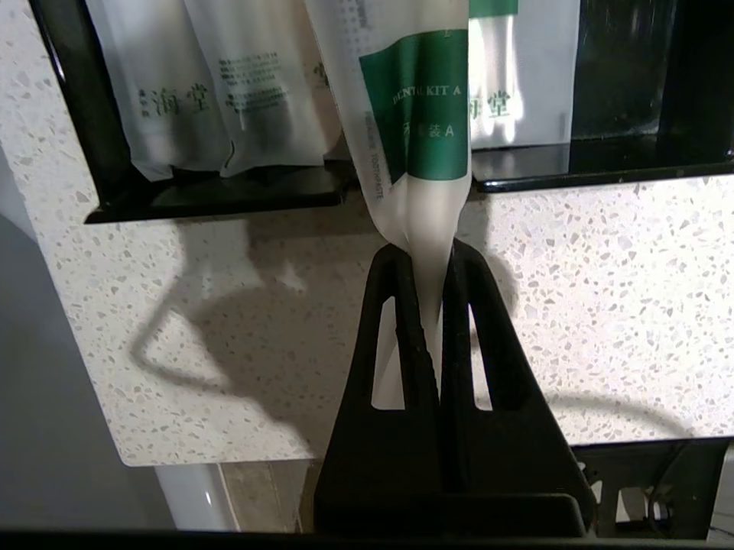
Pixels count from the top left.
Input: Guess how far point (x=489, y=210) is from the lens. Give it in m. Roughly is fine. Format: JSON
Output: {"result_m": 0.21}
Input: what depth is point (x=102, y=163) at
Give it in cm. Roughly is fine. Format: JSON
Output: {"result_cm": 17}
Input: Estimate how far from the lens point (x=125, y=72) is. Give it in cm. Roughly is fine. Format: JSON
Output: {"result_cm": 17}
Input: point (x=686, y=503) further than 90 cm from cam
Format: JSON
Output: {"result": false}
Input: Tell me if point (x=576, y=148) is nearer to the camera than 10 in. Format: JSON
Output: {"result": true}
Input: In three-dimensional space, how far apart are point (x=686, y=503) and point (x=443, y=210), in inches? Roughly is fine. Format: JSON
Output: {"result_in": 19}
